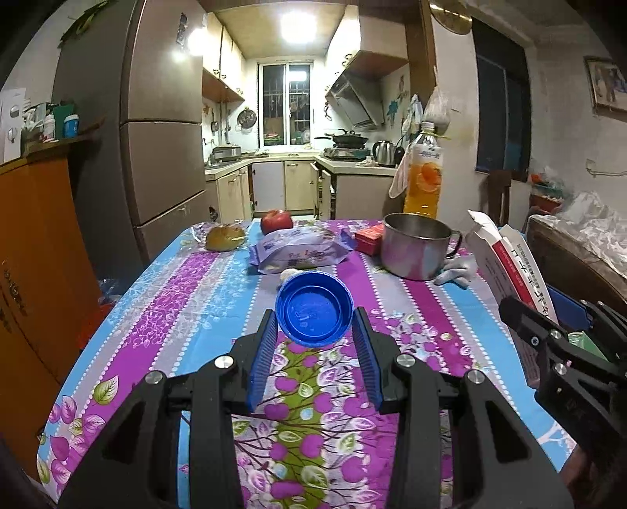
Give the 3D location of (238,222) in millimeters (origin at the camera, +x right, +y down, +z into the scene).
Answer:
(-189, -90, 560)

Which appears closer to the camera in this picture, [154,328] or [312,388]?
[312,388]

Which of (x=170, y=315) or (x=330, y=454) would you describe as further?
(x=170, y=315)

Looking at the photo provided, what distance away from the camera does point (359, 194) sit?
159.9cm

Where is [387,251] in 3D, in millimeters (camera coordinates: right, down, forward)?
(134, -13, 437)

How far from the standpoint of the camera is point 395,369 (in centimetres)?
7.2

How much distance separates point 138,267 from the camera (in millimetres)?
690

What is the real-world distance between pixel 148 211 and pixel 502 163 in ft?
7.325

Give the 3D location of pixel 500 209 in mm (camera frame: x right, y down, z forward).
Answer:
(1352, -364, 1352)

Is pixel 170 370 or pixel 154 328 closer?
pixel 170 370

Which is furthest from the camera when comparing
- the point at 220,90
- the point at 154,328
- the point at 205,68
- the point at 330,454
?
the point at 220,90

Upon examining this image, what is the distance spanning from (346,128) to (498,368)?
3287 mm

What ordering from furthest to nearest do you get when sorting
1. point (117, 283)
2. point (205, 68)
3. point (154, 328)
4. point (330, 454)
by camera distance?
point (205, 68) → point (117, 283) → point (154, 328) → point (330, 454)

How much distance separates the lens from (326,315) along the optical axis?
123 mm

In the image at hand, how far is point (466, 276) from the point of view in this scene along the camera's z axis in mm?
396

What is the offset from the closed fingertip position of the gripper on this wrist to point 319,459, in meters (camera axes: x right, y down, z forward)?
(0.003, 0.143, 0.027)

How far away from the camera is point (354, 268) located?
0.457 m

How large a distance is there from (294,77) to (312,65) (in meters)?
0.325

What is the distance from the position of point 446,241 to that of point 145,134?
0.901 meters

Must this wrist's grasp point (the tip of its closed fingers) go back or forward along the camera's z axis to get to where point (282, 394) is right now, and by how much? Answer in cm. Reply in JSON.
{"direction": "forward", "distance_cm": 9.2}

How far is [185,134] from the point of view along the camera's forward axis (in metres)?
0.825

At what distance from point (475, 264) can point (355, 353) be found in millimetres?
315

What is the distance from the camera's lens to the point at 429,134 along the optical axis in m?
0.460

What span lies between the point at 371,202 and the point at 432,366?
149.3cm

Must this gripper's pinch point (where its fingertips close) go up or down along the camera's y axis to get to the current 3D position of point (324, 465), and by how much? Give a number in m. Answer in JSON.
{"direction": "down", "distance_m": 0.146}

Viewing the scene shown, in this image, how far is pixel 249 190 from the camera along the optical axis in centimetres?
254.8

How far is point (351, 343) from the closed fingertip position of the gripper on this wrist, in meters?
0.181
